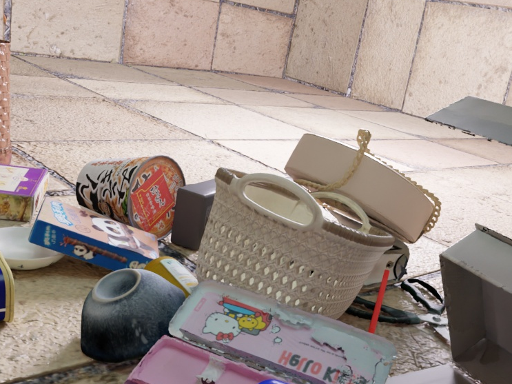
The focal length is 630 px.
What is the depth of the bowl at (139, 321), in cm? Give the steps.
Opposite edges: (84, 300), (184, 300)
True size ≈ 9.7 cm
Apparent size = 184 - 84 = 100 px
Depth = focal length · true size / apparent size = 630 · 9.7 / 100 = 61.1 cm
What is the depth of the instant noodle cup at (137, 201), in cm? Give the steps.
Opposite edges: (75, 184), (185, 184)
True size ≈ 15.9 cm
Apparent size = 185 - 75 = 110 px
Depth = focal length · true size / apparent size = 630 · 15.9 / 110 = 91.1 cm
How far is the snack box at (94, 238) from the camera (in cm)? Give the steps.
Opposite edges: (37, 215), (157, 257)
True size ≈ 15.8 cm
Apparent size = √((157 - 37)² + (257 - 215)²) = 127 px
Depth = focal length · true size / apparent size = 630 · 15.8 / 127 = 78.4 cm
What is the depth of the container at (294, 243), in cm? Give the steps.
Opposite edges: (214, 194), (392, 245)
True size ≈ 20.6 cm
Apparent size = √((392 - 214)² + (245 - 194)²) = 185 px
Depth = focal length · true size / apparent size = 630 · 20.6 / 185 = 70.2 cm
